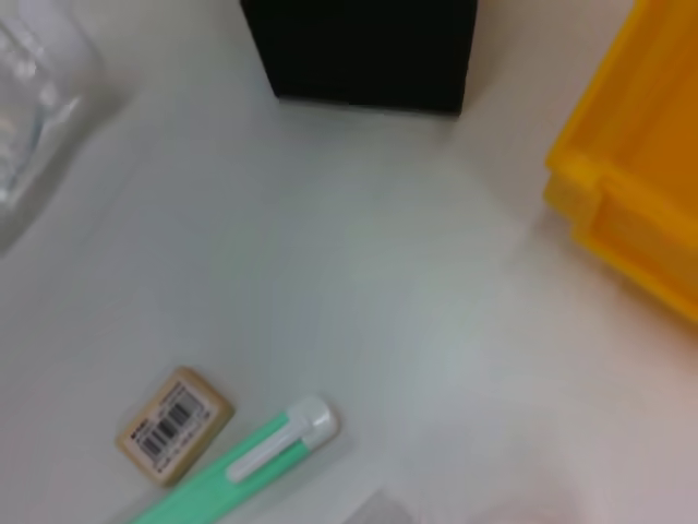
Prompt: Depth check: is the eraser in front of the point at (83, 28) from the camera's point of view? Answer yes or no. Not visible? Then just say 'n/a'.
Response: Yes

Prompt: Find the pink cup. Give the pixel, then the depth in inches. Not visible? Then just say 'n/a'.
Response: n/a

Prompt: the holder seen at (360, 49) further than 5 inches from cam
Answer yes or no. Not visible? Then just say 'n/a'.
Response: Yes

